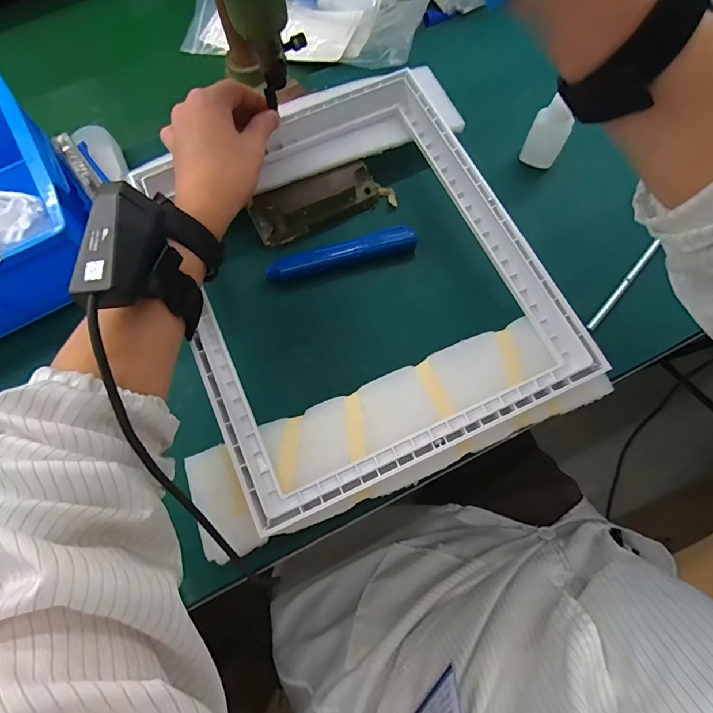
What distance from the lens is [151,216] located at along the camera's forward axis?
0.810 feet

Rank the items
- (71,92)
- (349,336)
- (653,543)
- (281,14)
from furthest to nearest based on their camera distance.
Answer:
(71,92) → (653,543) → (349,336) → (281,14)

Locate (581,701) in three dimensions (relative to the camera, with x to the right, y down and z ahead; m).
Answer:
(0.126, 0.193, 0.236)

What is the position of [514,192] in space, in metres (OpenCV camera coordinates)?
(0.171, -0.177, 0.457)

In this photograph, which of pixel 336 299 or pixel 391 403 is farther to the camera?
pixel 336 299

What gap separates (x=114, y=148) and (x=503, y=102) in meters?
0.393

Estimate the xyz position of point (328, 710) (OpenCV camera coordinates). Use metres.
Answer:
(-0.030, 0.378, 0.449)

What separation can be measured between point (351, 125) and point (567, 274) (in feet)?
0.848

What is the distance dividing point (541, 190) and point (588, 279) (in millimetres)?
107

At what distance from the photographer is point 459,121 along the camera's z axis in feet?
1.372

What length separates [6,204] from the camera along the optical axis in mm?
400

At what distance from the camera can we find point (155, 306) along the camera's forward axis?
0.863ft

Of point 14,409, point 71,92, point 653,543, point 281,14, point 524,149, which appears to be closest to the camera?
point 14,409

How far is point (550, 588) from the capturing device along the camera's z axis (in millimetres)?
397

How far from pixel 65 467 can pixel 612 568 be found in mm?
386

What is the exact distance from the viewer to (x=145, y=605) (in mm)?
188

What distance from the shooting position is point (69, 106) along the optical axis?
695 mm

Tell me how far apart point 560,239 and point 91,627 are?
472mm

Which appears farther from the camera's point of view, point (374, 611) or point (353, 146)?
point (374, 611)

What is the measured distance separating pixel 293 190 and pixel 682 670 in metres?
0.439

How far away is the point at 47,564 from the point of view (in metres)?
0.169

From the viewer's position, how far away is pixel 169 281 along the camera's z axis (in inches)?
10.44

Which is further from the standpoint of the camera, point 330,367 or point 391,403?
point 330,367
